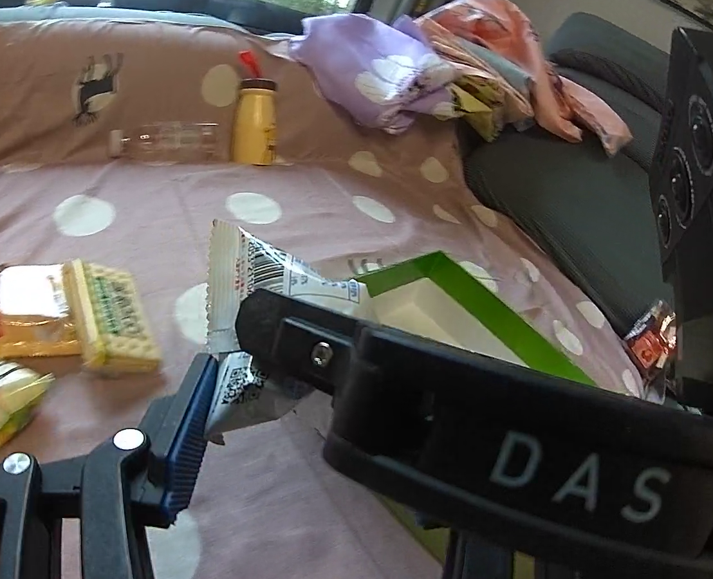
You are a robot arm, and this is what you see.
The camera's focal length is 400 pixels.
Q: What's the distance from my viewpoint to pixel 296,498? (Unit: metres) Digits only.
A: 0.21
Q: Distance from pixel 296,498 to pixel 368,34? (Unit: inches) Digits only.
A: 30
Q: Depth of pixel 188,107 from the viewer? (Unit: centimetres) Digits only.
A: 49
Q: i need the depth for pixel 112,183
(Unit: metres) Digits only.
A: 0.38
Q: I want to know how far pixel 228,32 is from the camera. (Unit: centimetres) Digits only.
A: 51
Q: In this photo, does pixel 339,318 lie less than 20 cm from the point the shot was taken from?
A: yes
